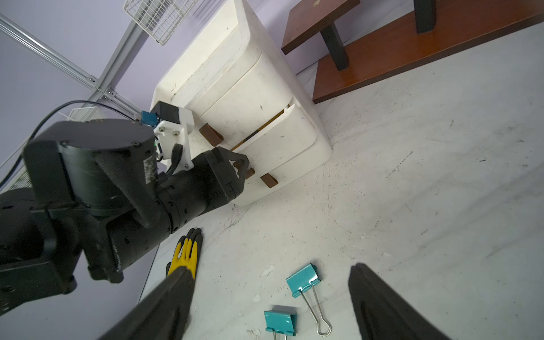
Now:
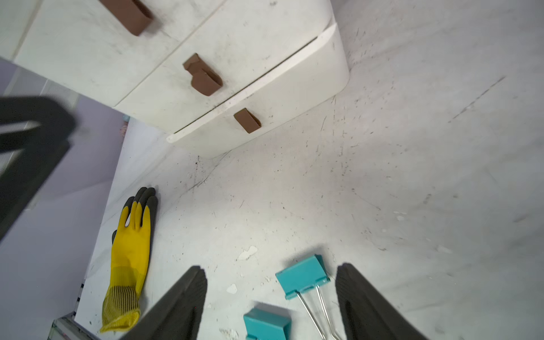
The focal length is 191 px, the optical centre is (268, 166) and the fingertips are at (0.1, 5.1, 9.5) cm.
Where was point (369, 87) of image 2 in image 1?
[343, 156]
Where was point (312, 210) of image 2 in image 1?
[310, 236]
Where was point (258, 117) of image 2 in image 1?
[275, 177]
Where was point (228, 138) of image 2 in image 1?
[256, 191]
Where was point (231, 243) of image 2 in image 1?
[256, 265]
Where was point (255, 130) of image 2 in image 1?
[274, 186]
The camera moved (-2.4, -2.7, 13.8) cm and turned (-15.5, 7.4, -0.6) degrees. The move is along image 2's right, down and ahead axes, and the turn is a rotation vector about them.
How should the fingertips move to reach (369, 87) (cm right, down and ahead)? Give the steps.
Match in image 1: (343, 156)
Lens distortion: small
Without the rotation = (343, 156) rotated by (15.5, -7.4, 0.6) degrees = (319, 104)
Parallax in x = 319 − 369 = -50 px
Pixels from centre = 319 − 268 = 51 px
Depth = (focal length × move right − pixels from centre × move ahead) / parallax = (191 × (-2.4) − 51 × 13.8) / (-50) = (-458.4 − 703.8) / (-50) = -1162.2 / (-50) = 23.2 cm
Right of the camera ≈ 12.2 cm
Down from the camera ≈ -9.0 cm
Offset = (right, down, depth) − fingertips = (12.2, -9.0, 23.2) − (0.1, 5.1, 9.5) = (12.1, -14.1, 13.7) cm
Would the fingertips close on that exact spot? no
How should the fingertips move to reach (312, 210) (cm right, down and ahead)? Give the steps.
Match in image 1: (310, 236)
Lens distortion: small
Without the rotation = (310, 236) rotated by (15.5, -7.4, 0.6) degrees = (283, 181)
Parallax in x = 283 − 312 = -29 px
Pixels from centre = 283 − 268 = 15 px
Depth = (focal length × move right − pixels from centre × move ahead) / parallax = (191 × (-2.4) − 15 × 13.8) / (-29) = (-458.4 − 207) / (-29) = -665.4 / (-29) = 22.9 cm
Right of the camera ≈ 5.2 cm
Down from the camera ≈ 4.9 cm
Offset = (right, down, depth) − fingertips = (5.2, 4.9, 22.9) − (0.1, 5.1, 9.5) = (5.1, -0.2, 13.4) cm
Would the fingertips close on that exact spot? no
